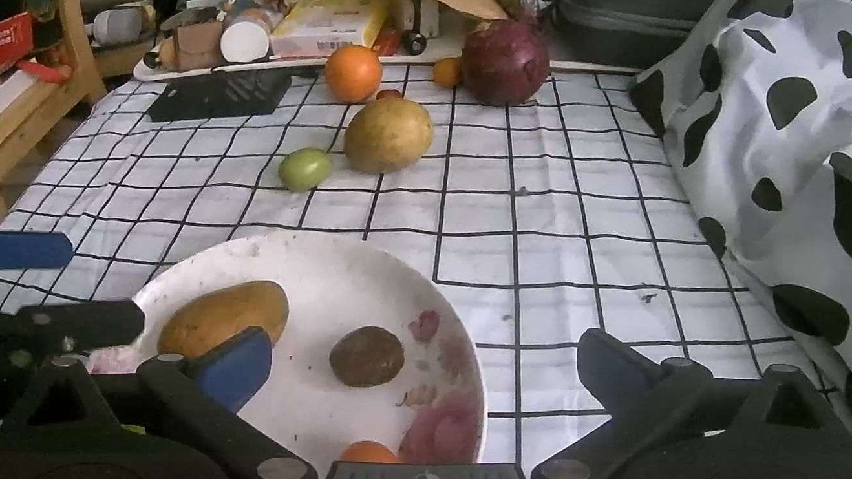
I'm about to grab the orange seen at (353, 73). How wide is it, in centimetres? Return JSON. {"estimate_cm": 5.2}
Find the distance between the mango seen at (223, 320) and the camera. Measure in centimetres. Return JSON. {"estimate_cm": 21.3}
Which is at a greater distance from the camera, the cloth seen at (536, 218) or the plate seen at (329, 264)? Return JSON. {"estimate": "cloth"}
